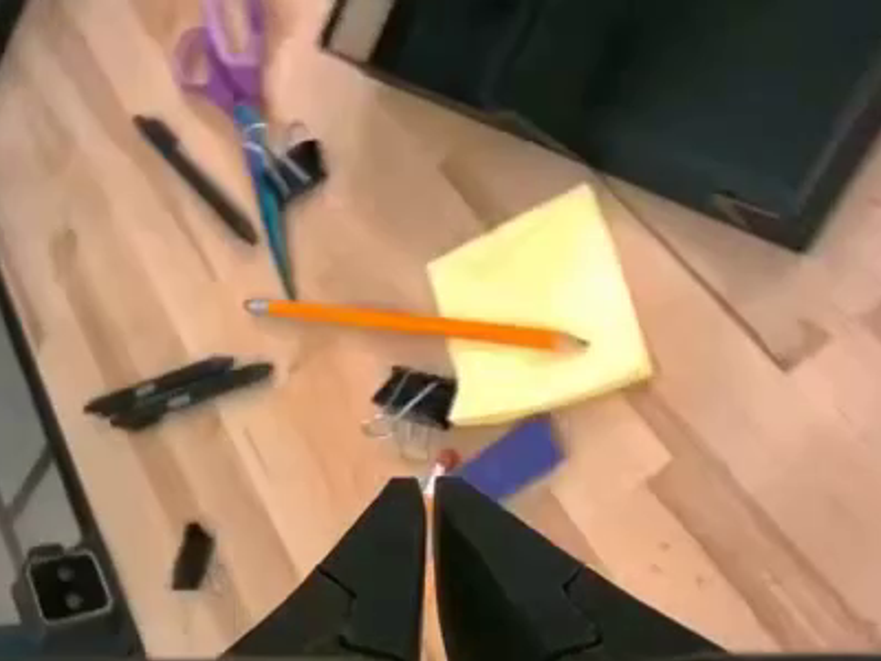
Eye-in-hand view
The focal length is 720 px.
- If the arm slides the orange pencil at (318,311) to the right in the image, does that move it toward or away from the black pen at (157,131)?
- away from
- If the photo is rotated 90 degrees clockwise, which ends up farther right: the orange pencil at (318,311) or the black pen at (157,131)?
- the black pen
- Scanning the photo from top to bottom, do you reach the black pen at (157,131) after the orange pencil at (318,311)?
- no
- If someone pokes the right side of the orange pencil at (318,311) from the camera's perspective, does it slide closer or farther with respect to the black pen at (157,131)?
- closer
